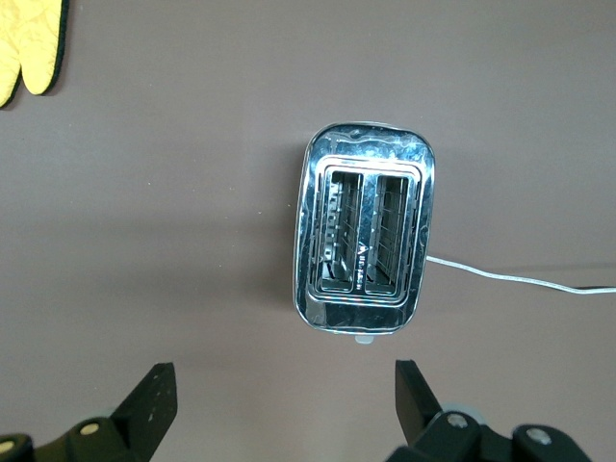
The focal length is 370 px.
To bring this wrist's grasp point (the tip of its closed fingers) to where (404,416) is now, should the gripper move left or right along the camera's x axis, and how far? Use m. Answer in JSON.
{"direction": "right", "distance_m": 0.045}

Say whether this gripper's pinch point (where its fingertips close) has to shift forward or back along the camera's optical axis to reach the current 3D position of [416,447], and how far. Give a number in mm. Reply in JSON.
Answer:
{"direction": "back", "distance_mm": 71}

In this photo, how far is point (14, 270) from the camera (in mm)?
607

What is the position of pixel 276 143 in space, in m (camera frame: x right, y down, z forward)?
(-0.053, -0.140, 0.586)

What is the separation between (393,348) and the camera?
2.094 feet

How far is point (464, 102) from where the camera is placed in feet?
1.915

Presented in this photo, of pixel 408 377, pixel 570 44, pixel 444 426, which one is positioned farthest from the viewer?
pixel 570 44

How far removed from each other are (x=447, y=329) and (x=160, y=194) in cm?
52.7

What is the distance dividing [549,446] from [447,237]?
1.803ft

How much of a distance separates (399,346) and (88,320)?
1.736 feet

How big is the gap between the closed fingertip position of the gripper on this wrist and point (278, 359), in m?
0.500

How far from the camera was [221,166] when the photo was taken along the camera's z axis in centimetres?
59.0

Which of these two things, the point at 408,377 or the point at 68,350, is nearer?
the point at 408,377

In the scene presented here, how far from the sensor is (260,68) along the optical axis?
1.874 ft

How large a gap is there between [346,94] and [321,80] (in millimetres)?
45

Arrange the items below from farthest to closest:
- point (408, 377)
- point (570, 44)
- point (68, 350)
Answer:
point (68, 350) > point (570, 44) > point (408, 377)

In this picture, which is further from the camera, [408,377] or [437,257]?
[437,257]

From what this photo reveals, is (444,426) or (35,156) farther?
(35,156)

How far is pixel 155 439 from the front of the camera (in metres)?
0.128

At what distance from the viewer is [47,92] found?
0.571m

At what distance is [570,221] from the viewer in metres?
0.613

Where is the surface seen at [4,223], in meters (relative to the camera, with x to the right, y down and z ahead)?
(-0.495, -0.014, 0.596)

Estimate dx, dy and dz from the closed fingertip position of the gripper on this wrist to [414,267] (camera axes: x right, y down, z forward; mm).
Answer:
(133, -19, 275)

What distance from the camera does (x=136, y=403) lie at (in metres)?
0.118

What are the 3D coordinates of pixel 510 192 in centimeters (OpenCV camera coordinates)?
(32.7, -6.5, 60.5)

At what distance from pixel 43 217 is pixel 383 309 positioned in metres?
0.552

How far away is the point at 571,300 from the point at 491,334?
0.147 m
